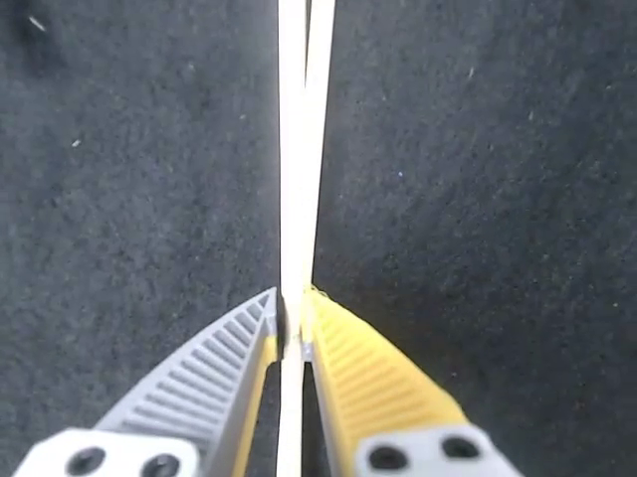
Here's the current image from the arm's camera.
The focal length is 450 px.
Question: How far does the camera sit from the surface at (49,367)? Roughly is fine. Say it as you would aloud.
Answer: Five inches

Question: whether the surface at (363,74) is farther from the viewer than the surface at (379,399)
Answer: Yes

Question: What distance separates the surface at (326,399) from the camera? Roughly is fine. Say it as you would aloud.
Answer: Four inches

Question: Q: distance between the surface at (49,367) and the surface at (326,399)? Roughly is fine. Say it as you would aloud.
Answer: Three inches

